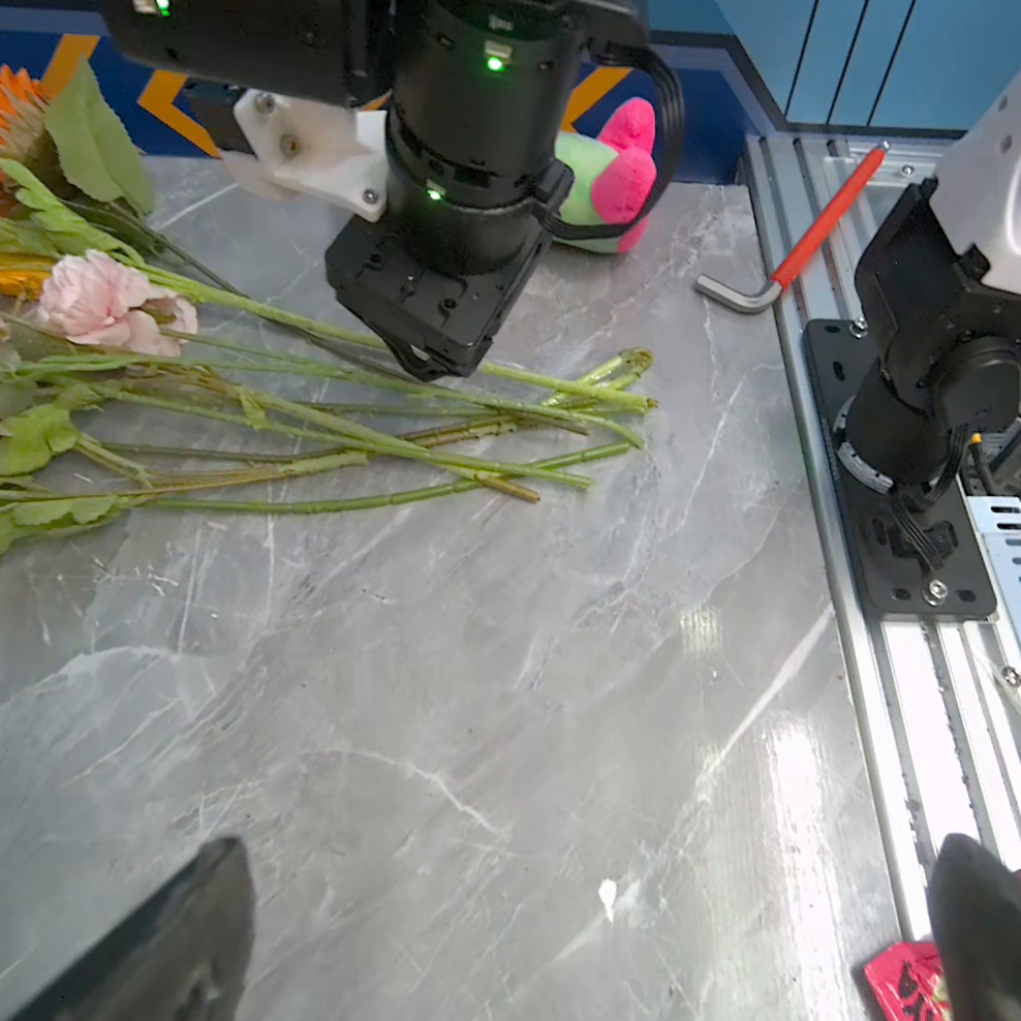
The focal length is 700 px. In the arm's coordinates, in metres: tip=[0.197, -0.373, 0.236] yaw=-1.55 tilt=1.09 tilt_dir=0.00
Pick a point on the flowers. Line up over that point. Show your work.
Flowers: pixel (111, 301)
Spot straight below the gripper: (566, 966)
Offset right in the image ≈ -0.259 m
Offset up in the image ≈ 0.291 m
Image right, in the arm's axes = (cos(yaw), sin(yaw)) = (cos(-1.55), sin(-1.55)) = (0.021, -1.000)
Image up, in the arm's axes = (-sin(yaw), cos(yaw)) = (1.000, 0.021)
Move = offset right × image right + offset up × image up = -0.259 × (0.021, -1.000) + 0.291 × (1.000, 0.021) = (0.286, 0.265) m
Goal = tip + move = (0.197, -0.373) + (0.286, 0.265) = (0.483, -0.108) m
Distance to move = √(0.286² + 0.265²) = 0.390 m
Lined up to begin with (within 0.02 m)? 0.390 ≥ 0.02, so no
